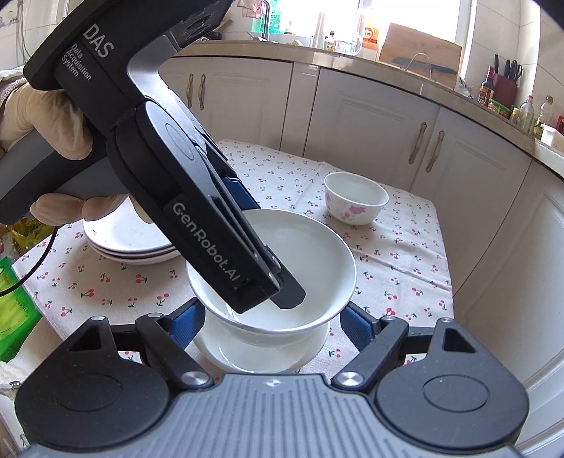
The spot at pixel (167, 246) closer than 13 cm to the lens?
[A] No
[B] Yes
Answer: [A] No
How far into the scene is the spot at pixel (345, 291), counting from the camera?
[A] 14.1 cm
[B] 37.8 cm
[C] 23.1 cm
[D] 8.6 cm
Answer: [A] 14.1 cm
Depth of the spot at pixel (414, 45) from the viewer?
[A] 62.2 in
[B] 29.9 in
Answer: [B] 29.9 in
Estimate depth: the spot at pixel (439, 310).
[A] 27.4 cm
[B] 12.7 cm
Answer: [A] 27.4 cm
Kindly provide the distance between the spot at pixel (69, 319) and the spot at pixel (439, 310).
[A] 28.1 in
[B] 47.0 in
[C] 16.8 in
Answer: [C] 16.8 in
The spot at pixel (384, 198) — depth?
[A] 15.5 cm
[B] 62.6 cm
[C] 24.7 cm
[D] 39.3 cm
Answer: [D] 39.3 cm
